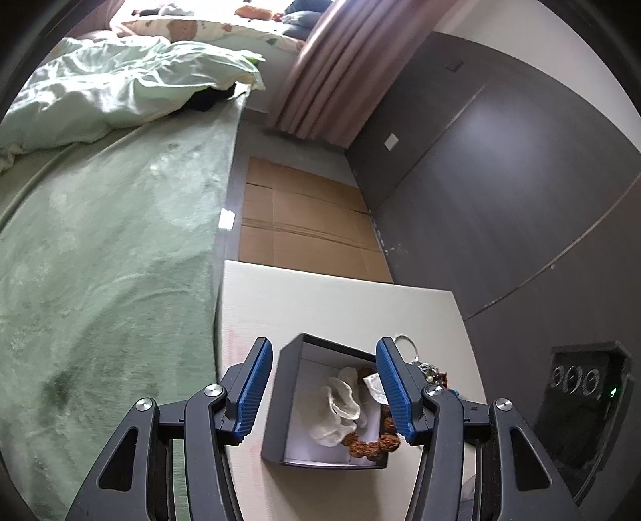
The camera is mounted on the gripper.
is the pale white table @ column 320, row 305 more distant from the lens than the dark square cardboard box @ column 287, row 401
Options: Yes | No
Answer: Yes
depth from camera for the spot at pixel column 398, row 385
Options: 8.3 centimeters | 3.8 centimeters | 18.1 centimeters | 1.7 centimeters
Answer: 8.3 centimeters
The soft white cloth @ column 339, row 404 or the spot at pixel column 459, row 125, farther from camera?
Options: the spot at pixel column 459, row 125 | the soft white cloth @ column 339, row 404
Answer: the spot at pixel column 459, row 125
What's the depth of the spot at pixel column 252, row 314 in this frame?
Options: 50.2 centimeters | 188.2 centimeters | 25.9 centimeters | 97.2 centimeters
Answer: 25.9 centimeters
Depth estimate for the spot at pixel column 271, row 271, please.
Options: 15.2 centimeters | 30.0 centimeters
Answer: 30.0 centimeters
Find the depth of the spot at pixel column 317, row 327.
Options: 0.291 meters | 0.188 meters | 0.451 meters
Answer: 0.291 meters
